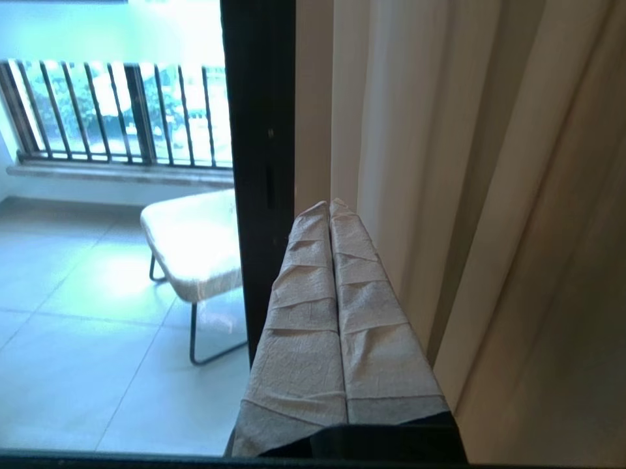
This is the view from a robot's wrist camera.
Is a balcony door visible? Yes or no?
Yes.
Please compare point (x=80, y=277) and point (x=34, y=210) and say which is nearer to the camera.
Point (x=80, y=277).
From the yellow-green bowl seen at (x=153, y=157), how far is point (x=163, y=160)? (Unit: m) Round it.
No yellow-green bowl in this image.
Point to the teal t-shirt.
Teal t-shirt not found.
